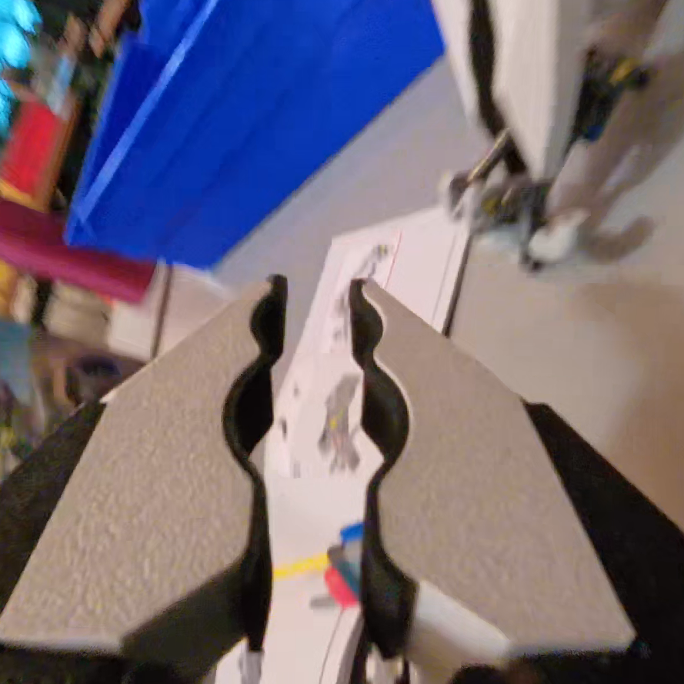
The surface at (432,57) is at a depth of 29.8 centimetres.
The surface at (221,359) is at a depth of 10.4 centimetres.
The surface at (467,203) is at a depth of 17.7 centimetres.
The surface at (290,560) is at a depth of 24.9 centimetres.
